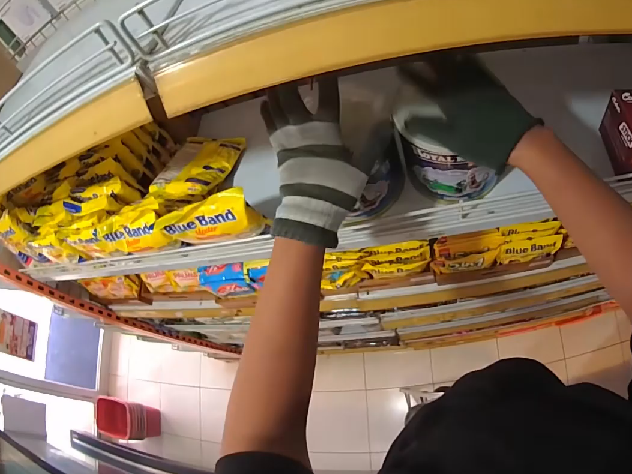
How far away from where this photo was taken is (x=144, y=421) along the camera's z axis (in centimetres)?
218.8

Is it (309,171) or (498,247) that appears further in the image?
(498,247)

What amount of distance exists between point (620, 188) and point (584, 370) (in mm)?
1752

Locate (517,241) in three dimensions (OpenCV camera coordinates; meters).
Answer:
(0.393, 0.015, 0.647)

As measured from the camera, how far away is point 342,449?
1.744 meters

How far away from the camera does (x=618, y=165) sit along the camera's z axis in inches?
16.43

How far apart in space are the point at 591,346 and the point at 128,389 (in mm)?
3293

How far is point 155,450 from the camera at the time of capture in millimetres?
2136

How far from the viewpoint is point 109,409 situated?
2.131 meters

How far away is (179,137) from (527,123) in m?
0.701

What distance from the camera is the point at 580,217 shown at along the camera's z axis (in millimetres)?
318

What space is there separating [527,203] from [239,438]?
48.3 centimetres

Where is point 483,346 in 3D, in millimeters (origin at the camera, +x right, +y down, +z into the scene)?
(942, 652, 1906)

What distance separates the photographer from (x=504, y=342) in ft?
6.220

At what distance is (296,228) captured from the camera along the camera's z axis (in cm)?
37.9

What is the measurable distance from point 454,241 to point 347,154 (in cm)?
40.1

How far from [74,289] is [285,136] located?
1.067m

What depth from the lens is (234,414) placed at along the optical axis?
1.098 feet

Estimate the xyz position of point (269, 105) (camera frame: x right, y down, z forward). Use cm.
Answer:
(-5.6, -15.0, 40.3)
